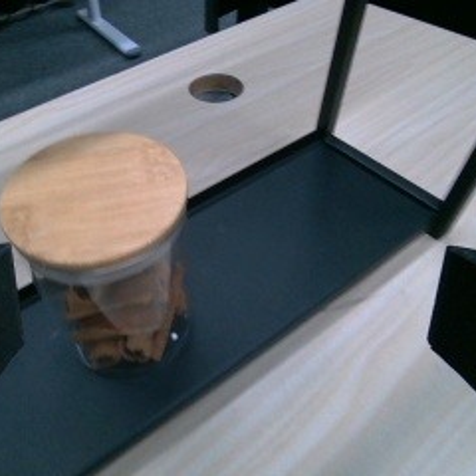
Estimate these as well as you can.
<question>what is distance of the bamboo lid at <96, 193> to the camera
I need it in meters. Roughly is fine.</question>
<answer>0.15 meters</answer>
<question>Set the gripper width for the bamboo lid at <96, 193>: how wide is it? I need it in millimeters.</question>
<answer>64 millimeters</answer>
